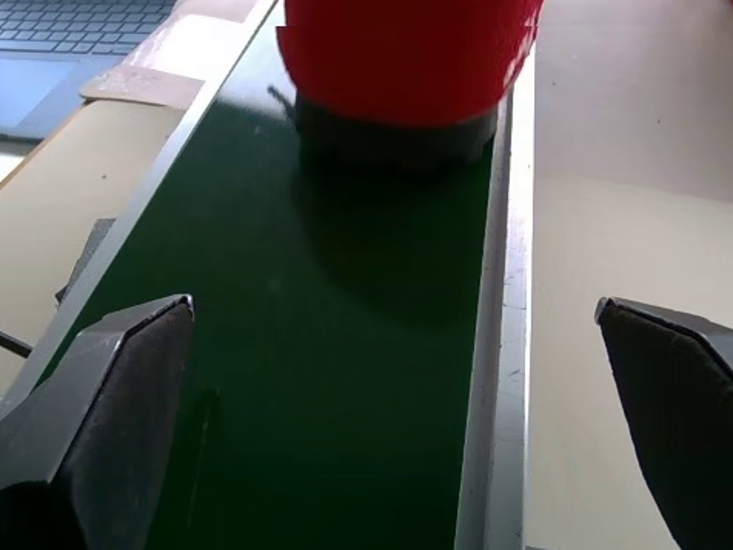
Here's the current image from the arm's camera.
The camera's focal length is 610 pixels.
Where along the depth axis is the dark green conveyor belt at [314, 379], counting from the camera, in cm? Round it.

12 cm

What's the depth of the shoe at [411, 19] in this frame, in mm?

142 mm

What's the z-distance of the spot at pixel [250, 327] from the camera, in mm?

131 mm

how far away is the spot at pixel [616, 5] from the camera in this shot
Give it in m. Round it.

0.35 m

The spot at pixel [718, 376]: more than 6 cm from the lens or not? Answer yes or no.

Yes

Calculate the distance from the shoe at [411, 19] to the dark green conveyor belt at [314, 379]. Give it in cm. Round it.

9 cm

